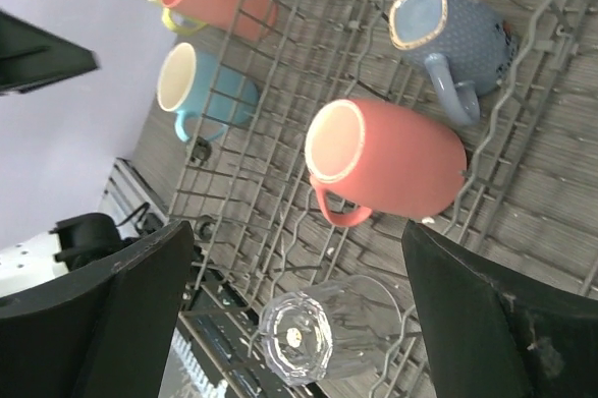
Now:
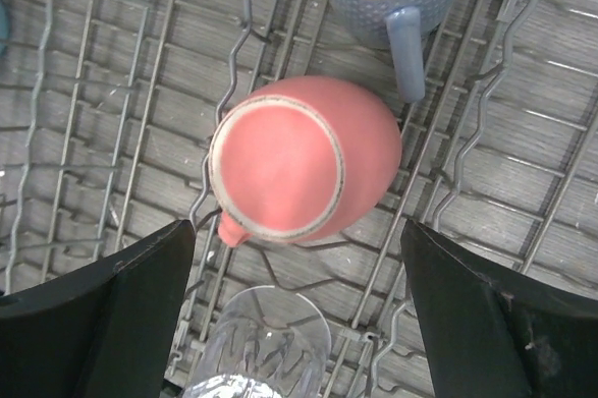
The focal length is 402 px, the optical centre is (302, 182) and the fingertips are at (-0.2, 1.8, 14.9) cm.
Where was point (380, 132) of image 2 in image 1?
[422, 141]
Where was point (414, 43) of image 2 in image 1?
[444, 77]
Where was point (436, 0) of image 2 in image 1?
[459, 49]
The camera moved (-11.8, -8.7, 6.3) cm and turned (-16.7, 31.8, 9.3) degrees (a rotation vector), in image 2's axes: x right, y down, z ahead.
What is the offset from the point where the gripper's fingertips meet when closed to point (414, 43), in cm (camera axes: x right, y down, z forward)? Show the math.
Match in image 1: (444, 77)
Lens distortion: small
With the camera's turn undone = (444, 77) rotated by (16.7, -31.8, -9.3) degrees = (185, -66)
Disparity in x = 185 - 414 = -229 px
Pixels from centre = 185 - 302 = -117 px
Depth = (focal length * move right - pixels from centre * move ahead) / disparity = (402 * (-11.8) - (-117) * 6.3) / (-229) = (-4743.6 - (-737.1)) / (-229) = -4006.5 / (-229) = 17.5 cm
Right of the camera = (x - centre x) * depth / focal length = (414 - 302) * 17.5 / 402 = 4.9 cm
Down from the camera = (y - centre y) * depth / focal length = (43 - 182) * 17.5 / 402 = -6.1 cm
Offset = (right, down, depth) - fingertips = (4.9, -6.1, 17.5) - (-0.2, 1.8, 14.9) = (5.1, -7.9, 2.6) cm
Between the fingers? no
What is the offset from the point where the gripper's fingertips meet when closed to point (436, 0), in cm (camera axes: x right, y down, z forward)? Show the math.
Match in image 1: (459, 49)
Lens distortion: small
With the camera's turn undone = (459, 49) rotated by (16.7, -31.8, -9.3) degrees = (196, -100)
Disparity in x = 196 - 436 = -240 px
Pixels from centre = 196 - 302 = -106 px
Depth = (focal length * move right - pixels from centre * move ahead) / disparity = (402 * (-11.8) - (-106) * 6.3) / (-240) = (-4743.6 - (-667.8)) / (-240) = -4075.8 / (-240) = 17.0 cm
Right of the camera: about 5.8 cm
Down from the camera: about -7.8 cm
Offset = (right, down, depth) - fingertips = (5.8, -7.8, 17.0) - (-0.2, 1.8, 14.9) = (6.0, -9.6, 2.1) cm
Between the fingers? no
